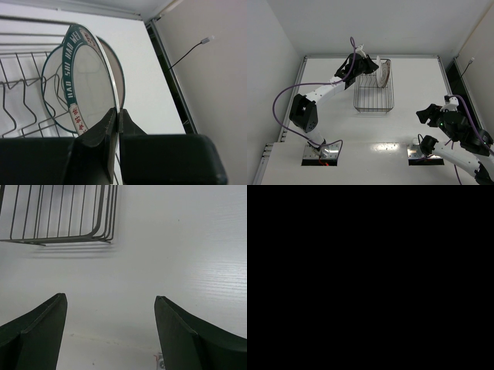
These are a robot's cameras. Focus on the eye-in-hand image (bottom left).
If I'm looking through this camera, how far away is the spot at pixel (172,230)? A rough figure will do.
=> about 41 centimetres
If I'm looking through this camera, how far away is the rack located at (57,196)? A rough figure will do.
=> about 53 centimetres
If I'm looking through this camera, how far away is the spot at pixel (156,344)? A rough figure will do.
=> about 40 centimetres
